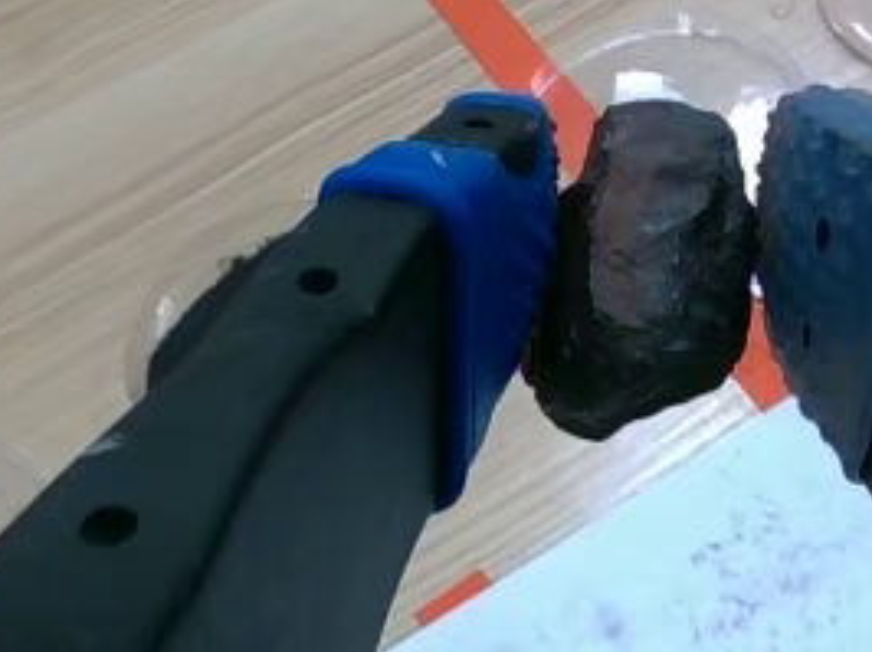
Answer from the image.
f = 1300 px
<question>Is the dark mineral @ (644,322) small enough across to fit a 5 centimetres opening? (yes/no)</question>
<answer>Yes</answer>
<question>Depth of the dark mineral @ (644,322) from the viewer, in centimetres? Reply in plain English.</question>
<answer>The camera sees the dark mineral @ (644,322) at a depth of 13.6 centimetres.</answer>
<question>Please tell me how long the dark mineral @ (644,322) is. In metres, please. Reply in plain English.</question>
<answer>Lengthwise, the dark mineral @ (644,322) comes in at around 0.036 metres.</answer>
